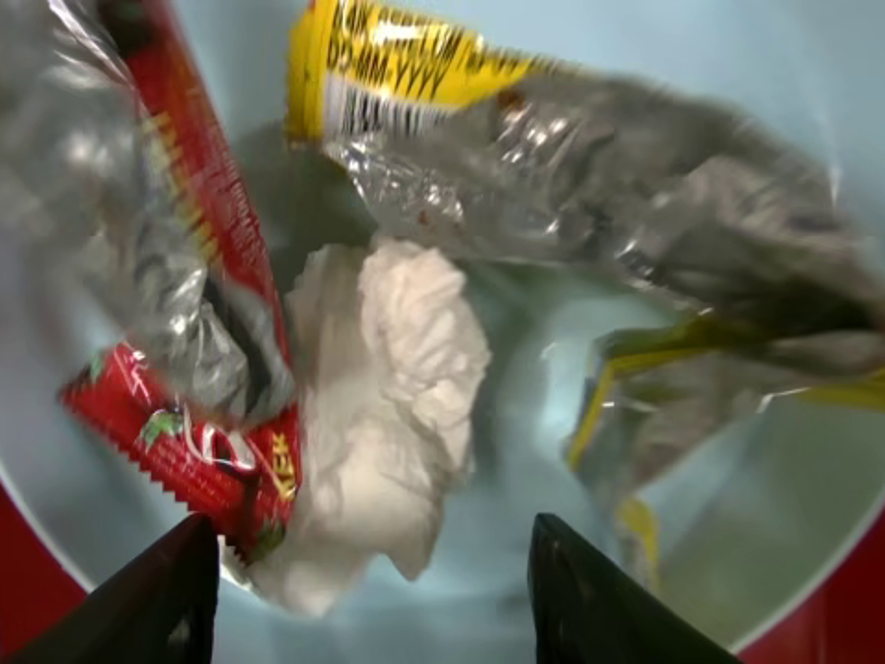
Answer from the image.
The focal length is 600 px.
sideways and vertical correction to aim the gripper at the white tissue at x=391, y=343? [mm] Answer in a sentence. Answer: Go 3 mm to the right and 30 mm up.
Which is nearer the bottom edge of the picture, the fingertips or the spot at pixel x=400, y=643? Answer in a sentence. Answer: The spot at pixel x=400, y=643 is closer to the bottom edge than the fingertips.
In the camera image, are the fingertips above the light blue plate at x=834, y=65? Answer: No.
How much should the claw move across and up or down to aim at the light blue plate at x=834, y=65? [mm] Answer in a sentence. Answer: Correction is 88 mm to the right and 68 mm up.
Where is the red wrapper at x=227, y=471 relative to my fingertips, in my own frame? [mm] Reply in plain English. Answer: Estimate: 22 mm to the left, 13 mm up and 2 mm forward.
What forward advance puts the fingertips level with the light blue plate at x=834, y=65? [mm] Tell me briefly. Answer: 55 mm.
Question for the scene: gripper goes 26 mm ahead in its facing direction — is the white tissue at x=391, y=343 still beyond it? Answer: No
